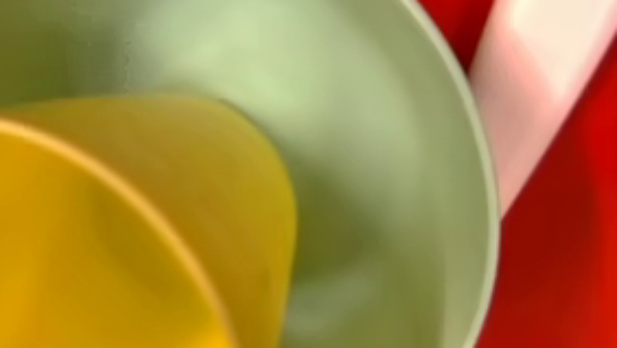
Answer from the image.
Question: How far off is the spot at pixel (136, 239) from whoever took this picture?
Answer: 15.7 cm

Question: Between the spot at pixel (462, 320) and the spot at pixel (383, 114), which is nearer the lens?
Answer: The spot at pixel (462, 320)

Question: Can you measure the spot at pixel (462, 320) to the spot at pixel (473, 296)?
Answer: 0.6 cm

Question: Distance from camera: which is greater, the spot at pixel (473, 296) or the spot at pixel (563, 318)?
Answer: The spot at pixel (563, 318)

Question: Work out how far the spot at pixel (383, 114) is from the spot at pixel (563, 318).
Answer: 6.1 cm

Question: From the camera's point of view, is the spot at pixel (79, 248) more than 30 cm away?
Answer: Nope

